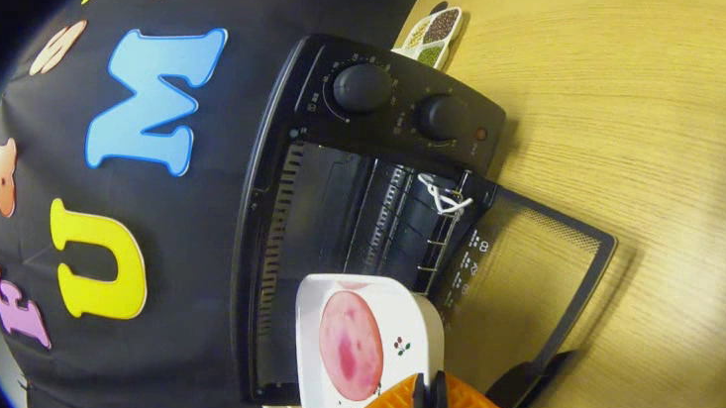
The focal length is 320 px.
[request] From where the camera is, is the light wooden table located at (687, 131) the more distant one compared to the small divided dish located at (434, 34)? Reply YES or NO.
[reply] NO.
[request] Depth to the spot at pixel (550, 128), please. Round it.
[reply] 22 cm.
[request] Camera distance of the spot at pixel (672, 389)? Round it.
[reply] 9 cm.
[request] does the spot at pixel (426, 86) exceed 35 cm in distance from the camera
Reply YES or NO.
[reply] NO.
